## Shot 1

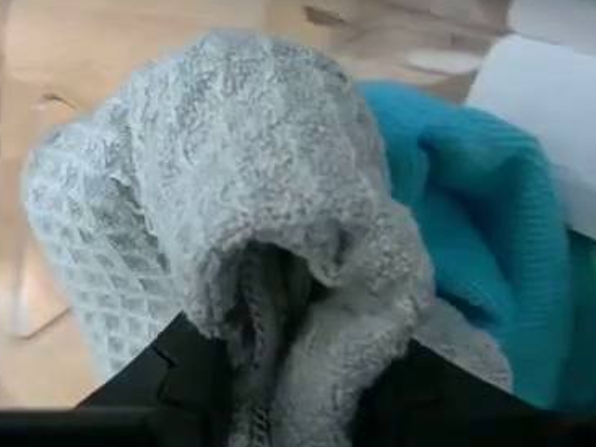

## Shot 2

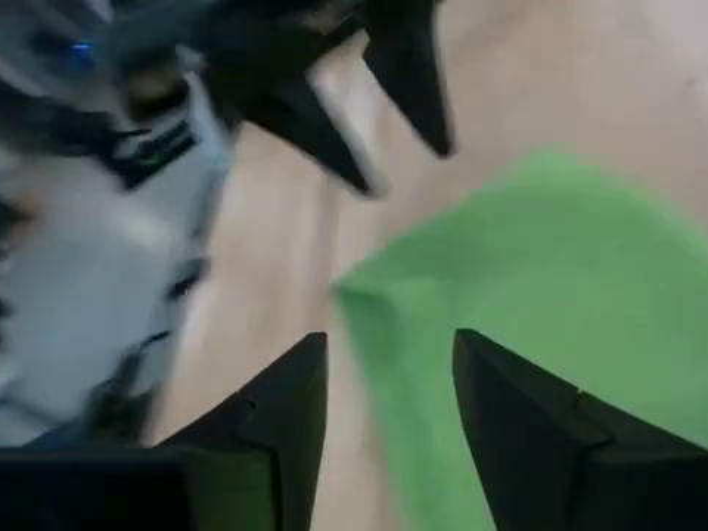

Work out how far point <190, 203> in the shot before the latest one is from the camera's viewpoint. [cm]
7.7 centimetres
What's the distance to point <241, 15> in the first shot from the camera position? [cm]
19.3 centimetres
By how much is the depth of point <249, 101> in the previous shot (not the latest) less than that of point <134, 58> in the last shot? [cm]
8.6 centimetres
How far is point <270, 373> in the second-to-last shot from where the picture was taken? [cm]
8.2 centimetres
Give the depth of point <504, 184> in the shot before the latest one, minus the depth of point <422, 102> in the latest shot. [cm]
-8.2 centimetres
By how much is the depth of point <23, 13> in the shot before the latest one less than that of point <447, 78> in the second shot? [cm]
11.2 centimetres
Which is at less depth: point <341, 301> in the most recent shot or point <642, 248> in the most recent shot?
point <642, 248> in the most recent shot
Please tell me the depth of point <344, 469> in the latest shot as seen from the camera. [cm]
25.9 centimetres
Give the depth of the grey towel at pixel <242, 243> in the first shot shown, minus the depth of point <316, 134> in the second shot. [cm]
-12.2 centimetres
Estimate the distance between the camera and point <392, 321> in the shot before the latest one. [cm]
7.4 centimetres
